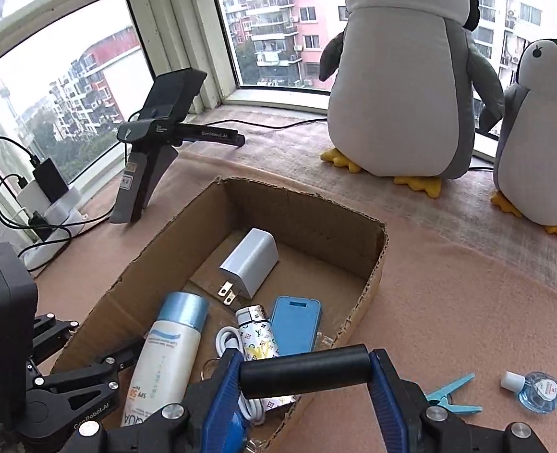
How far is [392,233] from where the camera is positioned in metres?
0.280

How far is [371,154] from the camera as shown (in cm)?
32.7

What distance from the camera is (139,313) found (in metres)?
0.232

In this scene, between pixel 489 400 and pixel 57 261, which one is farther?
pixel 57 261

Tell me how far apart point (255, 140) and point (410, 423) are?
474mm

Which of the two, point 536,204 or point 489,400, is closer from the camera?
point 489,400

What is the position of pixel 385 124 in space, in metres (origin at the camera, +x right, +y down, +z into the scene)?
(0.112, -0.114, 0.294)

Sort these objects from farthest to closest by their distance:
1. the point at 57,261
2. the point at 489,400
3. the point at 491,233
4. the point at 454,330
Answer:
1. the point at 57,261
2. the point at 491,233
3. the point at 454,330
4. the point at 489,400

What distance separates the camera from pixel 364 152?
0.333m

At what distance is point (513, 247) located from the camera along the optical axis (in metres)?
0.244

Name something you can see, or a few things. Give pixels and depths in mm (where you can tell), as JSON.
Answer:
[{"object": "eye-drop bottle", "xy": [538, 389], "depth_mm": 133}, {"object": "blue case", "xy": [295, 324], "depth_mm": 215}, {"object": "black cylinder", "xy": [305, 370], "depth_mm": 100}, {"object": "teal clothes peg", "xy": [459, 384], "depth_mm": 161}, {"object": "cardboard box", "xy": [365, 291]}]

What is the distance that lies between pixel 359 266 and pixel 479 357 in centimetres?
12.9

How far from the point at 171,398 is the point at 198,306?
0.265ft

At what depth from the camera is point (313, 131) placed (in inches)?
18.98

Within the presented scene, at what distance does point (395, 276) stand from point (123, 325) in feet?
0.797

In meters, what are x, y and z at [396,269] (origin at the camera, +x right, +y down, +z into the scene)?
(0.106, 0.037, 0.250)

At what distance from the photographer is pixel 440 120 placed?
26.7 centimetres

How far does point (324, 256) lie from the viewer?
0.263 metres
